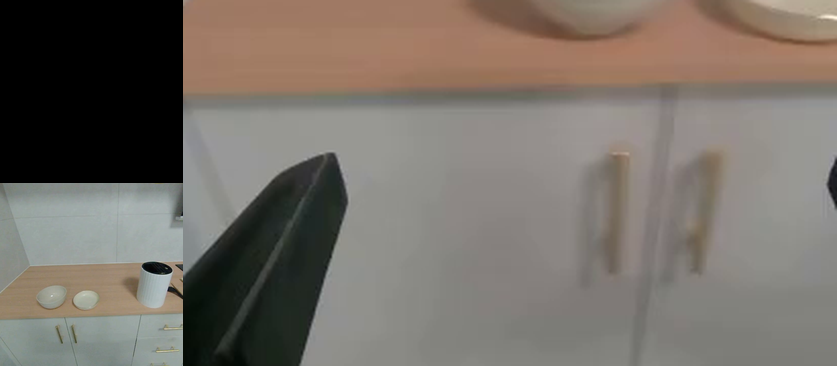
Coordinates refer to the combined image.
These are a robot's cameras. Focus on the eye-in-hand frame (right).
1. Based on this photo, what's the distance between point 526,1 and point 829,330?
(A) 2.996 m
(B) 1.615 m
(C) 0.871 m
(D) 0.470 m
D
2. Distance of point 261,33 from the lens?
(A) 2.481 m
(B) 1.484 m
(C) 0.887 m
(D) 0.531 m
D
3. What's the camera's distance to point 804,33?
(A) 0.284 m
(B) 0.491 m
B
